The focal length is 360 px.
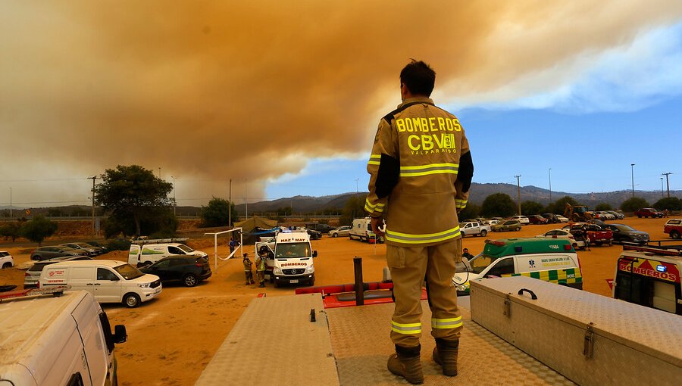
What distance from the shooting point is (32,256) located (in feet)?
92.9

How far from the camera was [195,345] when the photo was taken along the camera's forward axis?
30.2 feet

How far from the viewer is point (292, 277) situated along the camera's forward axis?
52.0ft

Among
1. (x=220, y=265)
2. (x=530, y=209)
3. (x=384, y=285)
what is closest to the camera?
(x=384, y=285)

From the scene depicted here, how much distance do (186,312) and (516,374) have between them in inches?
509

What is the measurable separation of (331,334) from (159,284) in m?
14.1

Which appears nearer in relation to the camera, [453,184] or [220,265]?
[453,184]

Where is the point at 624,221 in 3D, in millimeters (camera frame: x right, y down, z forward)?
(39139, 3930, 49094)

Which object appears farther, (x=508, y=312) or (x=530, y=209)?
(x=530, y=209)

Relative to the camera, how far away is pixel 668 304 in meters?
5.71

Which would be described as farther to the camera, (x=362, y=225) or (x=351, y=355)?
(x=362, y=225)

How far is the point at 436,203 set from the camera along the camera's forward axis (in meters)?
2.32

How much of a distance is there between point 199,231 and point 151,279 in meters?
47.8

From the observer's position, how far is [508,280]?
3.39m

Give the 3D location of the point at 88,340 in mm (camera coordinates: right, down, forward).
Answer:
(-2205, 1286, 3098)

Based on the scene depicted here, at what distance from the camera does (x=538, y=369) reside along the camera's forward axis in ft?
7.68

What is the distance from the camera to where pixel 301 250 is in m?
17.0

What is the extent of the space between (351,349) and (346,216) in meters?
72.5

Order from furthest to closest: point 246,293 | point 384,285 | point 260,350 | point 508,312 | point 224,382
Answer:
point 246,293 → point 384,285 → point 508,312 → point 260,350 → point 224,382

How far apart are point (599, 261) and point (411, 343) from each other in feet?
72.3

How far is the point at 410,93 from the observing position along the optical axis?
263 centimetres

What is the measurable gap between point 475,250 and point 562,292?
24.8m

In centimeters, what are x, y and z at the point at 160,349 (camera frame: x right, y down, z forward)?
(-456, 395, 896)
